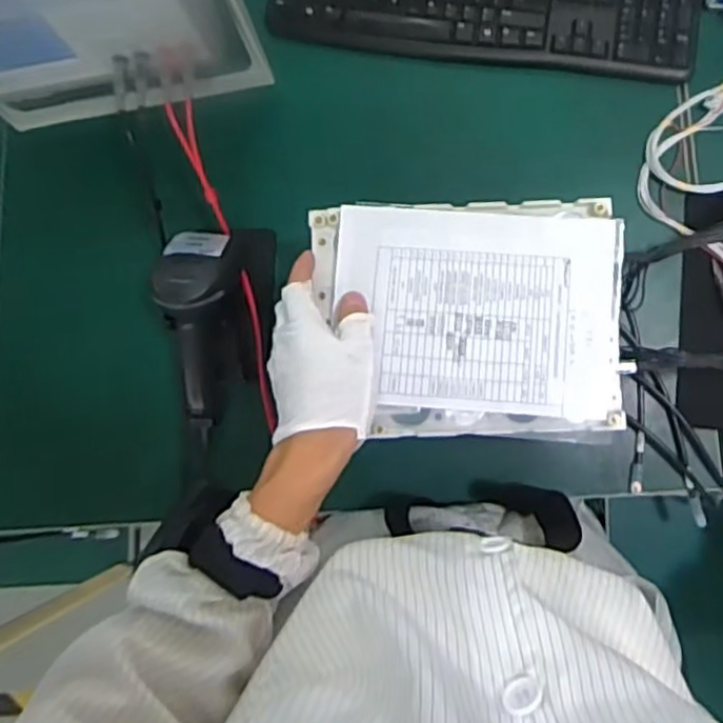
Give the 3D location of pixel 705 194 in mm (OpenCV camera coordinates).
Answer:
(339, -163, 644)

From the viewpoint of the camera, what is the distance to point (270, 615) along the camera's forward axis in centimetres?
49.8

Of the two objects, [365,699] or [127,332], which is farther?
[127,332]

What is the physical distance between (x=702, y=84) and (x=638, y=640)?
1.694ft

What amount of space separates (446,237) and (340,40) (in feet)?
0.987

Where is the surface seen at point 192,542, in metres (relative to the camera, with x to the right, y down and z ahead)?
(-0.103, 0.112, 0.508)

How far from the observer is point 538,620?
39.2 centimetres

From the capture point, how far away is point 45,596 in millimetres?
1077

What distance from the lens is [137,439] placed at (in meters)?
0.790

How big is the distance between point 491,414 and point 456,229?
143 mm

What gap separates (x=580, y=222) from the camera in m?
0.515

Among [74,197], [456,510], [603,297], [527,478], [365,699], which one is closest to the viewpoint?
[365,699]

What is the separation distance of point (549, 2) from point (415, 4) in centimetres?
13.7

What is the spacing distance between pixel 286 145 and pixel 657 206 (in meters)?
0.381

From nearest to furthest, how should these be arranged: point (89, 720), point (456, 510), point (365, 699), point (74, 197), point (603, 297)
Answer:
point (365, 699) < point (89, 720) < point (603, 297) < point (456, 510) < point (74, 197)

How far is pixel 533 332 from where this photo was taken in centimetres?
52.1

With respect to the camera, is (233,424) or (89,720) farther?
(233,424)

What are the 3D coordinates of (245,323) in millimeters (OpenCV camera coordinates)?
(-103, -40, 701)

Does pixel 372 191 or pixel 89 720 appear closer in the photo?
pixel 89 720

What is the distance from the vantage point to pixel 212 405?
699 mm

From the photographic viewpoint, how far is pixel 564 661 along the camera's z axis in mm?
372

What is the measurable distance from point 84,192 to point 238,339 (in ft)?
0.798

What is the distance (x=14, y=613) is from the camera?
1.049 meters
